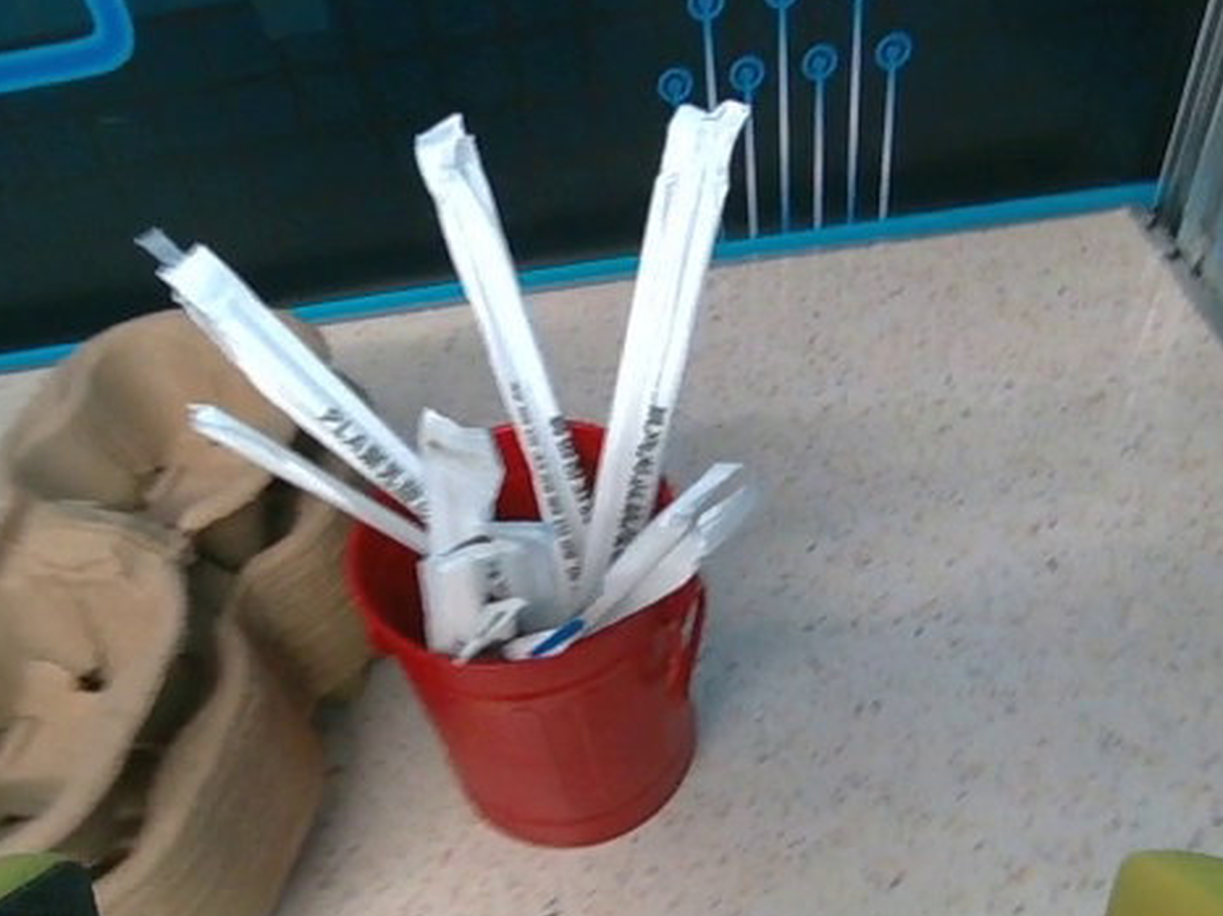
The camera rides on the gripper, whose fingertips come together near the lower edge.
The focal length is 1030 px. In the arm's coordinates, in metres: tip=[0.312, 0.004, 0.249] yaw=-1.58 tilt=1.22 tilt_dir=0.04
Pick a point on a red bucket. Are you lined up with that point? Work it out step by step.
Red bucket: at (536, 699)
Where the gripper would land, going straight down: below the image
Offset right in the image ~ -0.035 m
Offset up in the image ~ 0.121 m
Image right, in the arm's axes = (cos(yaw), sin(yaw)) = (cos(-1.58), sin(-1.58)) = (-0.009, -1.000)
Image up, in the arm's axes = (-sin(yaw), cos(yaw)) = (1.000, -0.009)
Move = offset right * image right + offset up * image up = -0.035 * (-0.009, -1.000) + 0.121 * (1.000, -0.009) = (0.121, 0.034) m
Goal = tip + move = (0.312, 0.004) + (0.121, 0.034) = (0.433, 0.038) m
Distance to move = sqrt(0.121**2 + 0.034**2) = 0.126 m
Lined up (within 0.02 m)? 0.126 >= 0.02, so no
